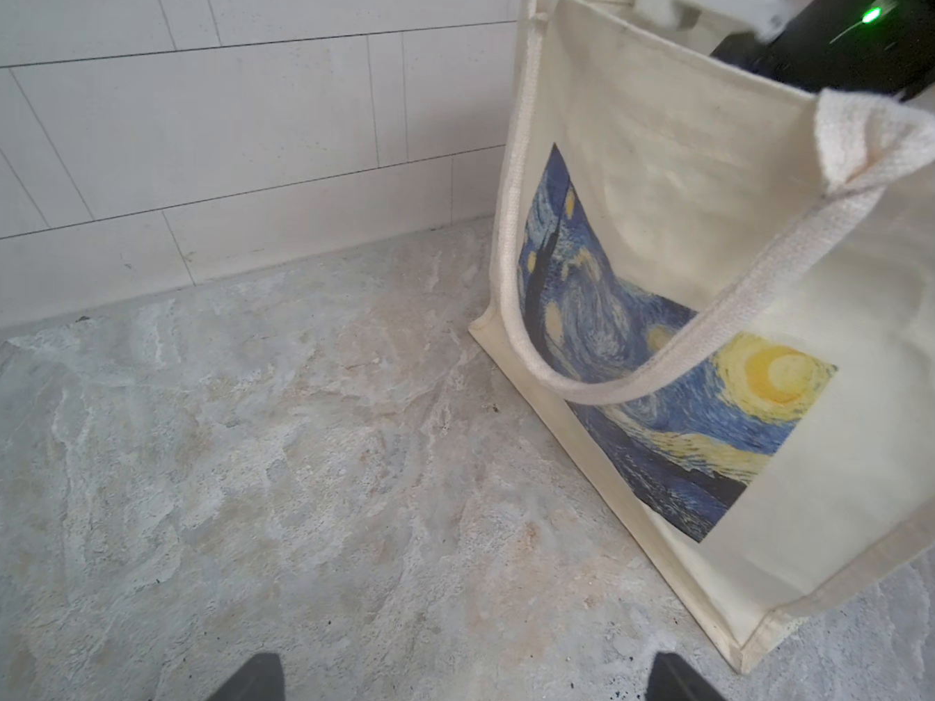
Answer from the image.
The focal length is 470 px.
tool-frame move to the cream canvas bag near (902, 254)	14 centimeters right; 6 centimeters up; 9 centimeters forward
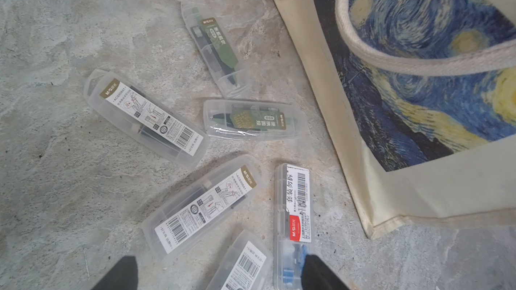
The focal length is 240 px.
tool-frame move to the handle near (411, 61)	14 centimeters right; 5 centimeters up; 12 centimeters forward
